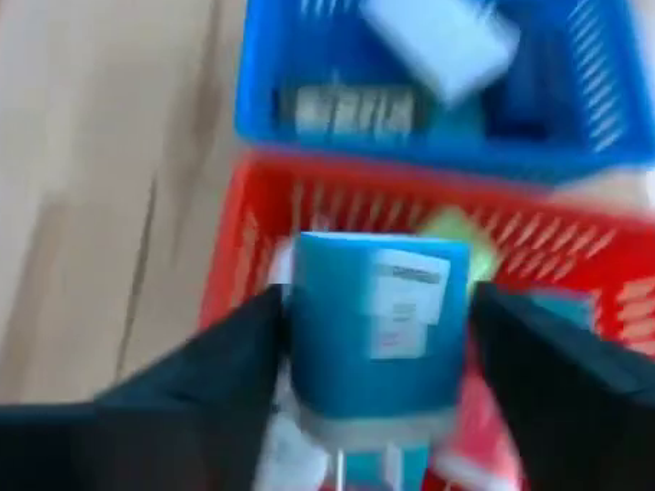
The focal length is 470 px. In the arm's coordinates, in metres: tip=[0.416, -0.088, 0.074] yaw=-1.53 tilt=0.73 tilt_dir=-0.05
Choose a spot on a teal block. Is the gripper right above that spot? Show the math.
Teal block: pixel (379, 314)
Going straight down, the gripper lands at: (389, 308)
Gap right in the image ≈ -0.005 m
Gap up in the image ≈ -0.006 m
Image right, in the arm's axes = (cos(yaw), sin(yaw)) = (cos(-1.53), sin(-1.53)) = (0.041, -0.999)
Image up, in the arm's axes = (-sin(yaw), cos(yaw)) = (0.999, 0.041)
Move = gap right · image right + gap up · image up = -0.005 · (0.041, -0.999) + (-0.006) · (0.999, 0.041) = (-0.006, 0.005) m
New position = tip + move = (0.416, -0.088) + (-0.006, 0.005) = (0.410, -0.083) m
Length of the move = √((-0.006)² + 0.005²) = 0.008 m
Lined up (within 0.02 m)? 0.008 < 0.02, so yes
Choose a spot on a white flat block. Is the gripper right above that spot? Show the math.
White flat block: pixel (441, 32)
Going straight down, the gripper lands at: (389, 308)
Gap right in the image ≈ 0.031 m
Gap up in the image ≈ 0.117 m
Image right, in the arm's axes = (cos(yaw), sin(yaw)) = (cos(-1.53), sin(-1.53)) = (0.041, -0.999)
Image up, in the arm's axes = (-sin(yaw), cos(yaw)) = (0.999, 0.041)
Move = gap right · image right + gap up · image up = 0.031 · (0.041, -0.999) + 0.117 · (0.999, 0.041) = (0.118, -0.026) m
New position = tip + move = (0.416, -0.088) + (0.118, -0.026) = (0.534, -0.114) m
Length of the move = √(0.118² + (-0.026)²) = 0.121 m
Lined up (within 0.02 m)? 0.121 ≥ 0.02, so no
